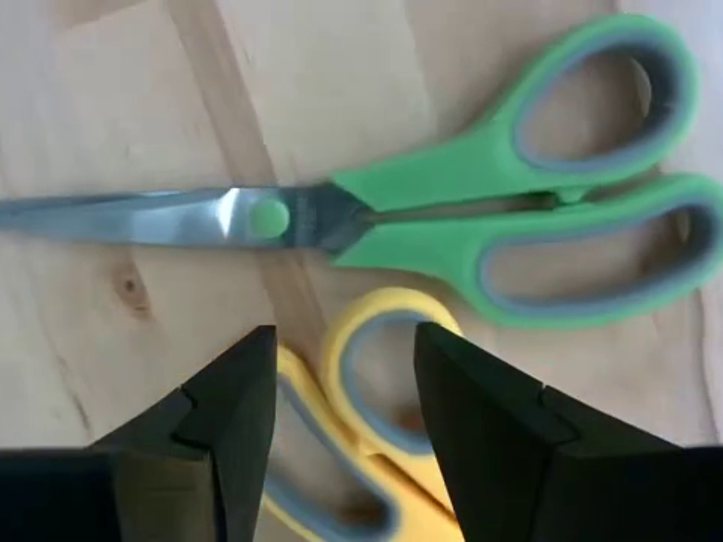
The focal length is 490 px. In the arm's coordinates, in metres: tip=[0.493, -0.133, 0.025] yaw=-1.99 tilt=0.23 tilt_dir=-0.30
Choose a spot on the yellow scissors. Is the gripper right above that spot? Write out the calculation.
Yellow scissors: pixel (365, 407)
Going straight down, the gripper lands at: (351, 326)
Gap right in the picture: about 0.004 m
Gap up in the picture: about -0.022 m
Picture right, in the arm's axes = (cos(yaw), sin(yaw)) = (cos(-1.99), sin(-1.99)) = (-0.407, -0.913)
Picture up, in the arm's axes = (-sin(yaw), cos(yaw)) = (0.913, -0.407)
Move = gap right * picture right + gap up * picture up = 0.004 * (-0.407, -0.913) + (-0.022) * (0.913, -0.407) = (-0.022, 0.005) m
Target = tip + move = (0.493, -0.133) + (-0.022, 0.005) = (0.471, -0.128) m
Length of the move = sqrt((-0.022)^2 + 0.005^2) = 0.023 m
Lined up (within 0.02 m)? 0.023 >= 0.02, so no
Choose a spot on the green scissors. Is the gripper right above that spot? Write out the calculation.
Green scissors: pixel (424, 178)
Going straight down, the gripper lands at: (351, 326)
Gap right in the picture: about 0.017 m
Gap up in the picture: about 0.040 m
Picture right, in the arm's axes = (cos(yaw), sin(yaw)) = (cos(-1.99), sin(-1.99)) = (-0.407, -0.913)
Picture up, in the arm's axes = (-sin(yaw), cos(yaw)) = (0.913, -0.407)
Move = gap right * picture right + gap up * picture up = 0.017 * (-0.407, -0.913) + 0.040 * (0.913, -0.407) = (0.030, -0.032) m
Target = tip + move = (0.493, -0.133) + (0.030, -0.032) = (0.523, -0.165) m
Length of the move = sqrt(0.030^2 + (-0.032)^2) = 0.044 m
Lined up (within 0.02 m)? 0.044 >= 0.02, so no
